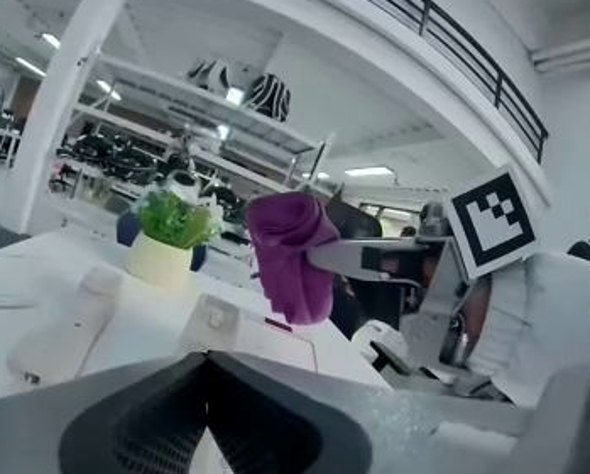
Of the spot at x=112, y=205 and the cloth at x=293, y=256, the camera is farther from the spot at x=112, y=205.
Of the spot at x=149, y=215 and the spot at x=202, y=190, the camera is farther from the spot at x=202, y=190.
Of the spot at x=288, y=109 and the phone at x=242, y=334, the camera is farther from the spot at x=288, y=109.
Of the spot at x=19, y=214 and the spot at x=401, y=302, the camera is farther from the spot at x=19, y=214.
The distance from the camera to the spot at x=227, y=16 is 169.0 centimetres.
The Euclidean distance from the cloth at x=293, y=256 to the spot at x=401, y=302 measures 10.8 centimetres.
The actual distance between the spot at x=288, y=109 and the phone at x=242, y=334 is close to 199.1 centimetres.
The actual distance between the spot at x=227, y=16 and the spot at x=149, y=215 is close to 224.4 centimetres.
